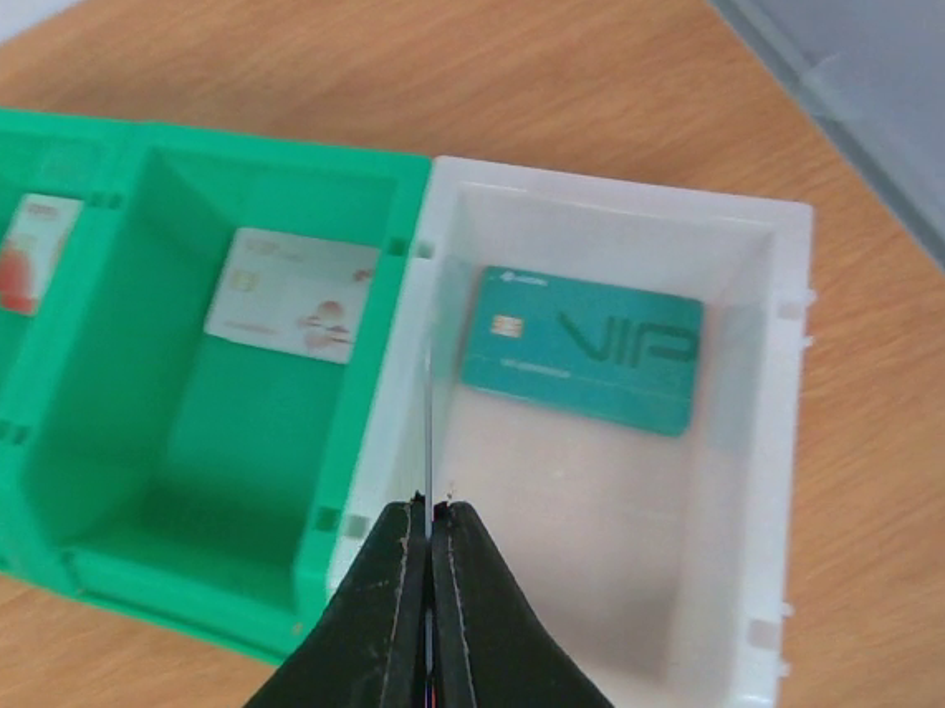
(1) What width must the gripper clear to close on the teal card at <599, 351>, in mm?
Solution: roughly 53 mm
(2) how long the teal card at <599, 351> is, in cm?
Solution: roughly 9 cm
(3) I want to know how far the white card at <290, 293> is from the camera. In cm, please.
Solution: roughly 30 cm
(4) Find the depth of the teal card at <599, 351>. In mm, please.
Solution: roughly 260 mm
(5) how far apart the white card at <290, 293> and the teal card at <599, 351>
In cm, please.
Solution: roughly 14 cm
